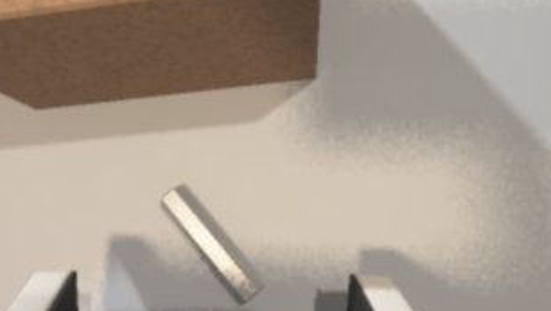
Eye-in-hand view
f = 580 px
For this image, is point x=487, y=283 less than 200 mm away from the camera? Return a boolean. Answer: True
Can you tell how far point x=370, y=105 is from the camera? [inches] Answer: Roughly 6.1 in.
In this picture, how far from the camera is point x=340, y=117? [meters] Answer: Roughly 0.156 m.
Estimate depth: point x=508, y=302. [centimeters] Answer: Roughly 14.7 cm.
